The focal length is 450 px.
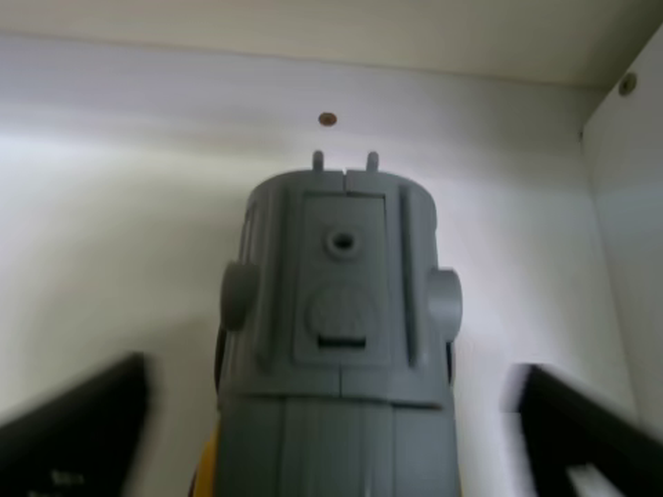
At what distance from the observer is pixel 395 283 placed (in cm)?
8.3

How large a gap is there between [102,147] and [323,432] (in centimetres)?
15.9

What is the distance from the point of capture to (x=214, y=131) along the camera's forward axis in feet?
0.609

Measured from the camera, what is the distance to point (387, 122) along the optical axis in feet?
0.636

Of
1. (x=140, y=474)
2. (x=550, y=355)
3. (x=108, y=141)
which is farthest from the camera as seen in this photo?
(x=108, y=141)

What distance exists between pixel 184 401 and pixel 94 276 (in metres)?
0.056

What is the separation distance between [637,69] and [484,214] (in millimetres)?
79

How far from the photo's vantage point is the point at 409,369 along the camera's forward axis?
0.076m

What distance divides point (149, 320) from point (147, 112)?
0.095 m

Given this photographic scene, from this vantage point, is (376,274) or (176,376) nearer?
(376,274)

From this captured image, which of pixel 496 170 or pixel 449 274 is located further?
pixel 496 170

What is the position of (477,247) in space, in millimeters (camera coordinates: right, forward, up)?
(53, 167, 0)

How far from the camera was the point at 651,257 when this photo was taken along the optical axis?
0.505 ft

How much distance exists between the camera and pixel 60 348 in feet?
0.456

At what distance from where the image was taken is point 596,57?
0.193 metres

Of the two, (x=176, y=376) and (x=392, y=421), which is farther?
(x=176, y=376)

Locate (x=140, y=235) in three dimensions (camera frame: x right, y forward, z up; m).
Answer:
(-0.070, 0.160, 0.005)

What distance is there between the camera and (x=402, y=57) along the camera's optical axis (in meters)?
0.202

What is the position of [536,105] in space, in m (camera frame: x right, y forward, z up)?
(0.092, 0.204, 0.064)

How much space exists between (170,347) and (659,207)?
0.167 meters

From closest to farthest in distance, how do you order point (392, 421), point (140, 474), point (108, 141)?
point (392, 421) → point (140, 474) → point (108, 141)

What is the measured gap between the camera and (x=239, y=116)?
191mm

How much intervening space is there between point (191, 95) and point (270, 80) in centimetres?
3.6
